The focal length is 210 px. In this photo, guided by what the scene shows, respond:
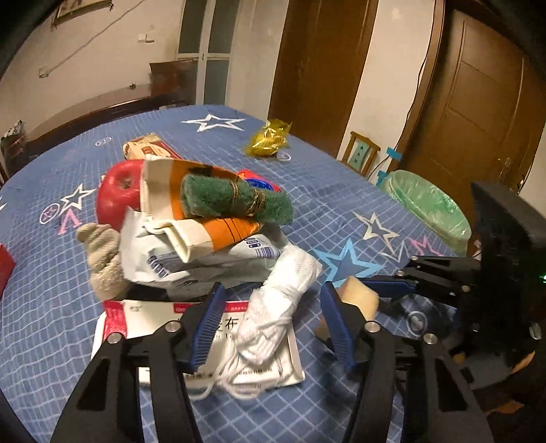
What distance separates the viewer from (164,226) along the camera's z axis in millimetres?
109

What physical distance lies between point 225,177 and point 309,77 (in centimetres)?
204.1

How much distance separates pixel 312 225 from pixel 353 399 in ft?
0.572

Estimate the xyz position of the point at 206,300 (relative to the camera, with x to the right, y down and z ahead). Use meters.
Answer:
(-0.032, 0.033, 0.095)

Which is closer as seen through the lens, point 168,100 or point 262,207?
point 262,207

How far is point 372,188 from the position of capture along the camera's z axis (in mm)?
321

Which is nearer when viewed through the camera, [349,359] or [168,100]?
[349,359]

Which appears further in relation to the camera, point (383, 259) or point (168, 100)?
point (168, 100)

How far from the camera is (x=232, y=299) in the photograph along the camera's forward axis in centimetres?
15.1

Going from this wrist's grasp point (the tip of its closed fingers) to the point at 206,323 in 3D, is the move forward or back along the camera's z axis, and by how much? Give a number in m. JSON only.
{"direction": "back", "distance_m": 0.047}

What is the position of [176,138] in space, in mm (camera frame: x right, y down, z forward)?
(-185, -181, 341)

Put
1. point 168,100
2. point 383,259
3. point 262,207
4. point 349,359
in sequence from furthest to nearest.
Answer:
point 168,100 > point 383,259 > point 262,207 > point 349,359

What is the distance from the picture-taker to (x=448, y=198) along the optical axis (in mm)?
397

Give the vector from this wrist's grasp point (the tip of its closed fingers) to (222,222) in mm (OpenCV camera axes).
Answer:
(-32, -41, 3)

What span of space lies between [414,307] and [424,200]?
42.2 centimetres

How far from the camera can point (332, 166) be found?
1.141 ft

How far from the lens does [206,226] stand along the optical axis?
0.400 feet

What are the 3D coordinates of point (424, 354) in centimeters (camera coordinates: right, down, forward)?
(5.7, 4.6, 5.3)

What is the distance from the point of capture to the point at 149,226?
0.113 metres

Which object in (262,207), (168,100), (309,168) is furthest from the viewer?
(168,100)

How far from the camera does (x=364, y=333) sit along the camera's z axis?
72 millimetres

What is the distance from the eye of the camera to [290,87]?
172.9 cm

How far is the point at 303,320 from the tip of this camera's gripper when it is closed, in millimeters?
44

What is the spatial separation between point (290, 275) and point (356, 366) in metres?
0.074

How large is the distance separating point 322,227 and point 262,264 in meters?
0.099

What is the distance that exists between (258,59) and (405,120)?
1618mm

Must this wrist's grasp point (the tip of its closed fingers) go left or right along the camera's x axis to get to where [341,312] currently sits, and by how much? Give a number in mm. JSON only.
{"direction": "right", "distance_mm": 31}
